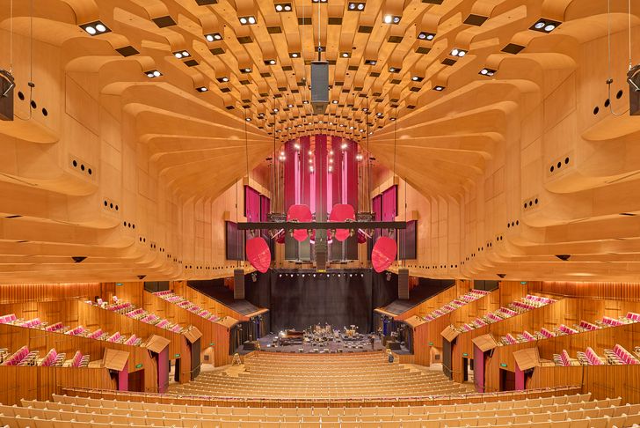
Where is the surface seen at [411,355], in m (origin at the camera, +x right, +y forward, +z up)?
(3.67, 18.05, -5.63)

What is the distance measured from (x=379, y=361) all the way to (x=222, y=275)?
7493 mm

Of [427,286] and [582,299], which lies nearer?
[582,299]

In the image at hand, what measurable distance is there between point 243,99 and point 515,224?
5597 mm

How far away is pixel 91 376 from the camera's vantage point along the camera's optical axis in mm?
10734

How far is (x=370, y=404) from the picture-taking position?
30.9 feet

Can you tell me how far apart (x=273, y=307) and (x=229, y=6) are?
65.6 ft

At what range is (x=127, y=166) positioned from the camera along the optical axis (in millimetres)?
8523

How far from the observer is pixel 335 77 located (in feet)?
27.6

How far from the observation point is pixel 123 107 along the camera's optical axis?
8.31m

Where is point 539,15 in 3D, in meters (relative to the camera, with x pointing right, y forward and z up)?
(2.24, 4.62, 2.03)

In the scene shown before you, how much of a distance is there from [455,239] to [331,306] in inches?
421

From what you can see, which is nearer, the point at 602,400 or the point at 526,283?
the point at 602,400

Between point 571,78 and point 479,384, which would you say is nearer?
point 571,78

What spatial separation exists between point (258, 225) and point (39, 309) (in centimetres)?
873

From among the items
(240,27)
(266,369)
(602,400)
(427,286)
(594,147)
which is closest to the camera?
(594,147)

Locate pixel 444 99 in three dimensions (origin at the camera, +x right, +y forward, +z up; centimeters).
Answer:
(237, 862, 219)

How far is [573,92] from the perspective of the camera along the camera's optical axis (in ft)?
18.1

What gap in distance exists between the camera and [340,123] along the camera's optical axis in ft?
41.7

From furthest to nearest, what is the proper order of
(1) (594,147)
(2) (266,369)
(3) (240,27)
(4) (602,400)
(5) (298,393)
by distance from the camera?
(2) (266,369) → (5) (298,393) → (4) (602,400) → (3) (240,27) → (1) (594,147)

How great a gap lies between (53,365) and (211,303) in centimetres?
1051

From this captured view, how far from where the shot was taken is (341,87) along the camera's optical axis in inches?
367

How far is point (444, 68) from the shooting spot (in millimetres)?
7172
